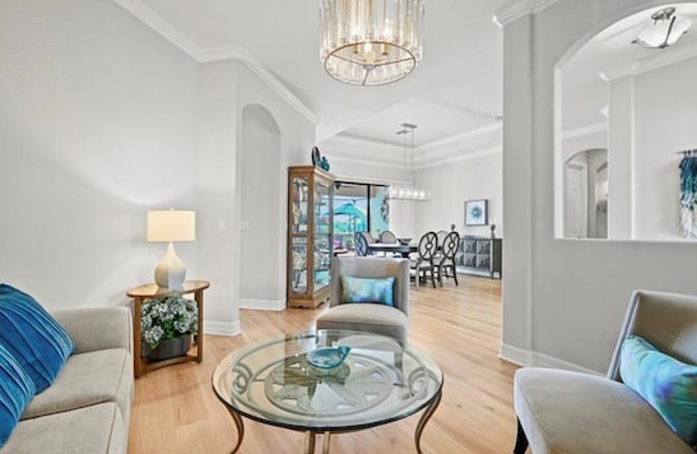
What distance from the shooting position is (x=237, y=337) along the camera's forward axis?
11.5ft

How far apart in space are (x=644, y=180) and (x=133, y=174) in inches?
203

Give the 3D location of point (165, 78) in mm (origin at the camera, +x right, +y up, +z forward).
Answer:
(-1687, 1358, 3245)

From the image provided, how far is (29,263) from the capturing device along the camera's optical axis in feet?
6.90

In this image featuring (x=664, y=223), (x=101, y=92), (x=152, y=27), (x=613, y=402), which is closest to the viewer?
(x=613, y=402)

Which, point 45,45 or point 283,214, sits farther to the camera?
point 283,214

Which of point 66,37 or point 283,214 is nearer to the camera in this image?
point 66,37

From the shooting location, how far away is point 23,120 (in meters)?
2.07

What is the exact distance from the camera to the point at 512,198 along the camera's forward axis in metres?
2.95

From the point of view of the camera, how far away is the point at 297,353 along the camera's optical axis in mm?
2001

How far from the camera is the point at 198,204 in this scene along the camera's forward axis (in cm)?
362

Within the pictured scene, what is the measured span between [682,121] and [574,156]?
9.76 feet

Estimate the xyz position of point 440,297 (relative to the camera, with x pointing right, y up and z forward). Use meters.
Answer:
(1.42, -1.10, 5.48)

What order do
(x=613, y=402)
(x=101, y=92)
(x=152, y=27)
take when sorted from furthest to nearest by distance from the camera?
(x=152, y=27), (x=101, y=92), (x=613, y=402)

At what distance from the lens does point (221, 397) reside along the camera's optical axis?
144 centimetres

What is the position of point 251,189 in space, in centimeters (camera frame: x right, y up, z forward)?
(-129, 50, 469)

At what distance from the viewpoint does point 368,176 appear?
28.4 feet

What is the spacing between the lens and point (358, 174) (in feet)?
27.8

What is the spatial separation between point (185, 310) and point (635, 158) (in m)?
4.88

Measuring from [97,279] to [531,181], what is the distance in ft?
11.1

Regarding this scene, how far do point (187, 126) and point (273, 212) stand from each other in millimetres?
1531

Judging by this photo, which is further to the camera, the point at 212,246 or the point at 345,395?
the point at 212,246

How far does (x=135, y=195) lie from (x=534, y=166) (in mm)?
3231
